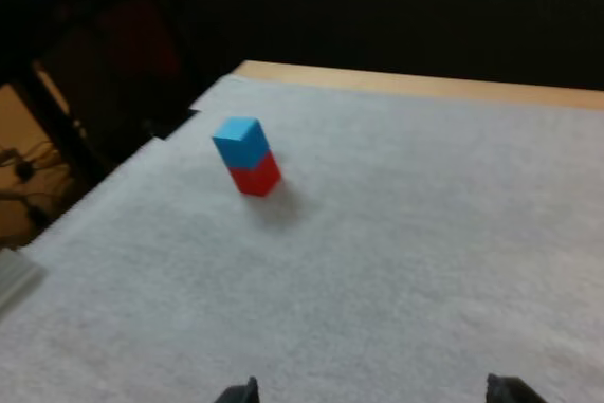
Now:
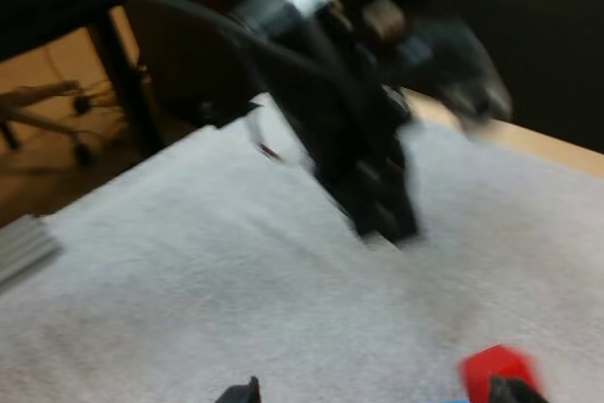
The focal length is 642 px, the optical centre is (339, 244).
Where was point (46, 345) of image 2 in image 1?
[52, 354]
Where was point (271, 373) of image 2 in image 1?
[263, 325]
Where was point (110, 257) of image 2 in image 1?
[93, 268]
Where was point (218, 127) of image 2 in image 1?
[163, 138]
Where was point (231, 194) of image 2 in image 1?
[191, 190]
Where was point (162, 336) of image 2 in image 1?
[158, 320]
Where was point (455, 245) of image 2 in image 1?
[401, 184]
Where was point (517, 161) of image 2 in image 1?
[441, 103]
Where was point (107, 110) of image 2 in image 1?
[50, 171]
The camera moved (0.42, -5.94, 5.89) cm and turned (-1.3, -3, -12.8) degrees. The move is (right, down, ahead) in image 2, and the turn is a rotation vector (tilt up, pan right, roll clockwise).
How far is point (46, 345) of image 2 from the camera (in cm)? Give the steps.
Match in image 1: (52, 354)
Lens distortion: small
Without the rotation = (52, 354) rotated by (1.3, 3, 12.8) degrees = (77, 276)
Shift in y = 276 - 345 = -69 px
Pixels from centre = 276 - 244 = 32 px
Depth = (focal length * move down - pixels from centre * move ahead) / shift = (642 * (-5.94) - 32 * 5.89) / (-69) = (-3813.48 - 188.48) / (-69) = -4001.96 / (-69) = 58.0 cm
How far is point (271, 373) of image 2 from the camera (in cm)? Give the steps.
Match in image 1: (263, 325)
Lens distortion: small
Without the rotation = (263, 325) rotated by (1.3, 3, 12.8) degrees = (282, 295)
Shift in y = 295 - 373 = -78 px
Pixels from centre = 295 - 244 = 51 px
Depth = (focal length * move down - pixels from centre * move ahead) / shift = (642 * (-5.94) - 51 * 5.89) / (-78) = (-3813.48 - 300.39) / (-78) = -4113.87 / (-78) = 52.7 cm
